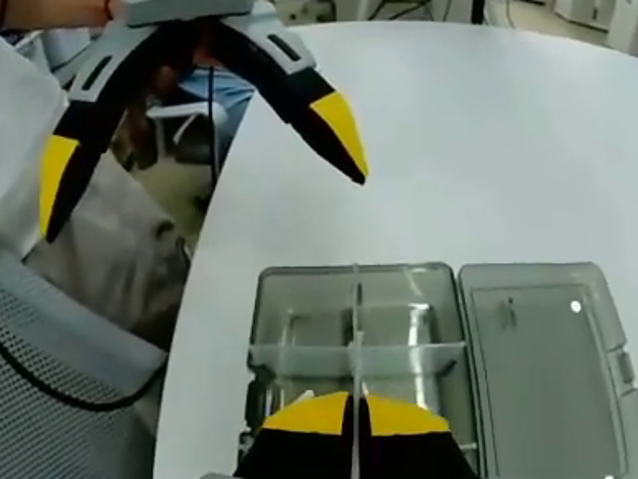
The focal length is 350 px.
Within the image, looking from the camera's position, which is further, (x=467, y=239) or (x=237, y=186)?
(x=237, y=186)

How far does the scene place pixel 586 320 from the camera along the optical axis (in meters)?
0.174

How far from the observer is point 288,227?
0.288 m

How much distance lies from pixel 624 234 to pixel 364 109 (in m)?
0.315

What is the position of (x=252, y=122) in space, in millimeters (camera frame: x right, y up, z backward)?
(-83, 140, -400)

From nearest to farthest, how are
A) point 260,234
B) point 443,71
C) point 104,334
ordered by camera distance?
point 104,334 < point 260,234 < point 443,71

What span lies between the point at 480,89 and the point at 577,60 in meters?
0.327

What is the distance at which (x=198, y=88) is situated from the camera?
2.955 feet

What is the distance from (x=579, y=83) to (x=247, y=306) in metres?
0.587

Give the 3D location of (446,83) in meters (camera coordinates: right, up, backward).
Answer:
(0.167, 0.212, -0.412)

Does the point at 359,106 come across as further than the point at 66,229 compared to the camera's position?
Yes

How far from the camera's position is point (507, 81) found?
41.1cm

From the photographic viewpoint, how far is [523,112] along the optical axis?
358mm

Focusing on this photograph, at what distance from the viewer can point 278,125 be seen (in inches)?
15.21

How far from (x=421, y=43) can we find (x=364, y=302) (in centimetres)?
49.4

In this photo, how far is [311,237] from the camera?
27.8cm

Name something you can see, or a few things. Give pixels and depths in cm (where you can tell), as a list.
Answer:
- divider [355, 361]
- box [308, 333]: 22.5 cm

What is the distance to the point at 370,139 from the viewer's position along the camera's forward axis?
1.146 feet
